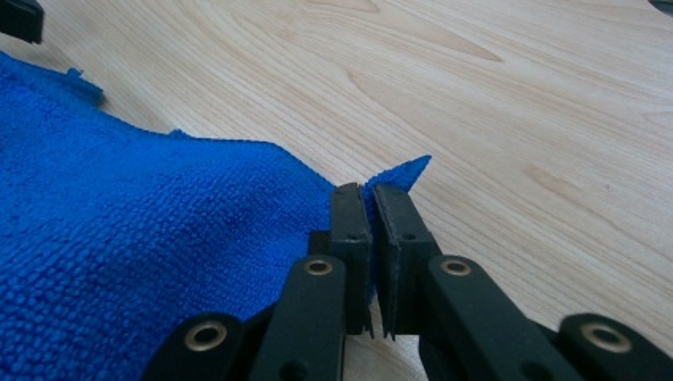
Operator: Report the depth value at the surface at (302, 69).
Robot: approx. 0.172 m
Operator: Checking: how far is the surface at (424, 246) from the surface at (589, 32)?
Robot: approx. 0.176 m
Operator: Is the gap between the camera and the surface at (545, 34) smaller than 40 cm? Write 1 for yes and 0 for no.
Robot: 1
